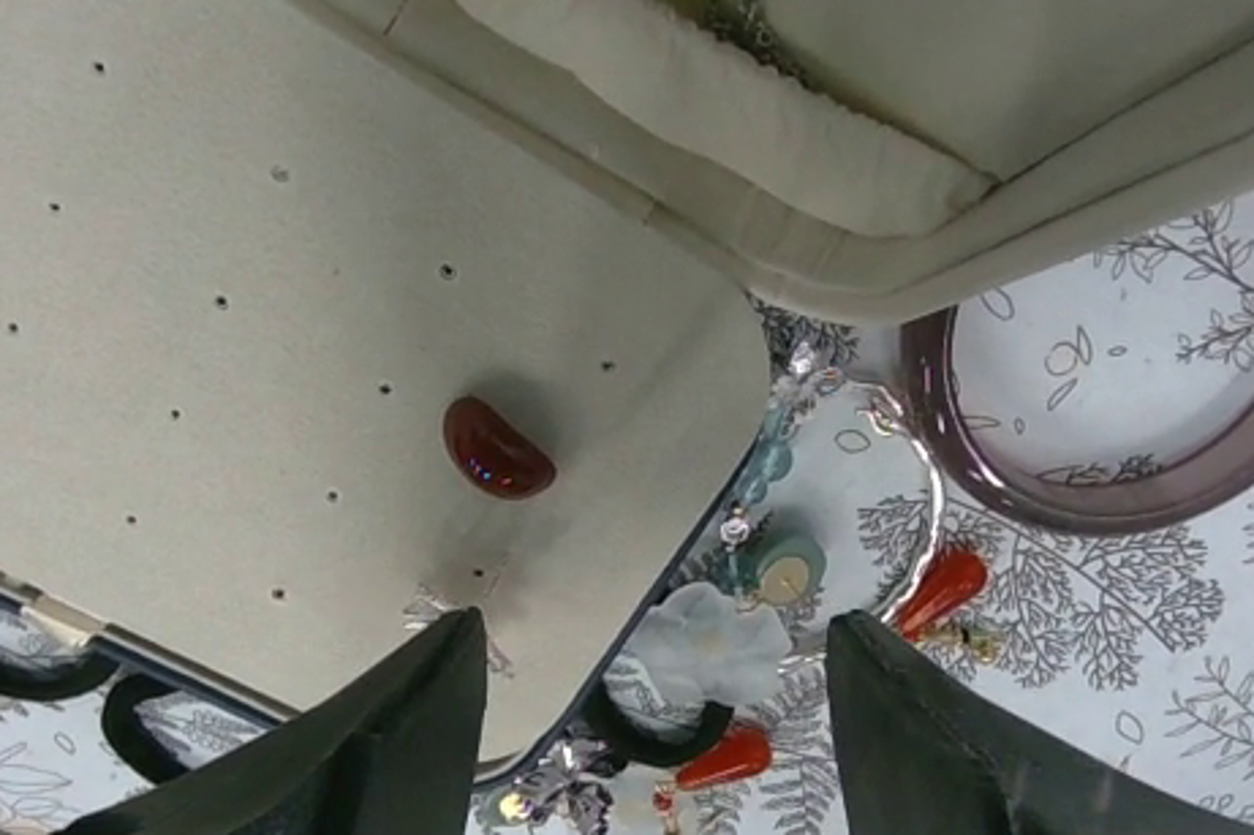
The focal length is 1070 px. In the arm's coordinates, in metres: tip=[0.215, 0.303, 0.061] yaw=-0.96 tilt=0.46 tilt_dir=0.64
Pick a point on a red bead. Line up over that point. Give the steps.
Red bead: at (741, 754)
Spot straight below the gripper: (661, 565)
Offset right in the image ≈ 0.015 m
Offset up in the image ≈ -0.059 m
Image right, in the arm's axes = (cos(yaw), sin(yaw)) = (cos(-0.96), sin(-0.96)) = (0.574, -0.819)
Image up, in the arm's axes = (-sin(yaw), cos(yaw)) = (0.819, 0.574)
Move = offset right × image right + offset up × image up = 0.015 × (0.574, -0.819) + (-0.059) × (0.819, 0.574) = (-0.040, -0.046) m
New position = tip + move = (0.215, 0.303) + (-0.040, -0.046) = (0.175, 0.257) m
Distance to move = √((-0.040)² + (-0.046)²) = 0.061 m
Lined up already (within 0.02 m)? 0.061 ≥ 0.02, so no
